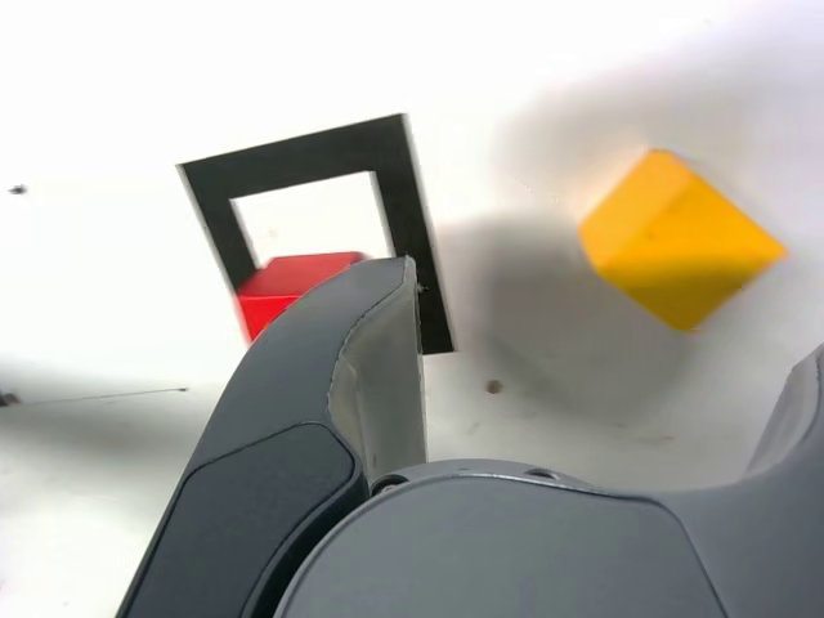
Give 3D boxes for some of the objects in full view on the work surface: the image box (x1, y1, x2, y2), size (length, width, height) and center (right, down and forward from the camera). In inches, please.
1. yellow cube: [579, 151, 785, 330]; [1.6, 1.5, 1.6]; [3.5, -1.0, 6.8] in

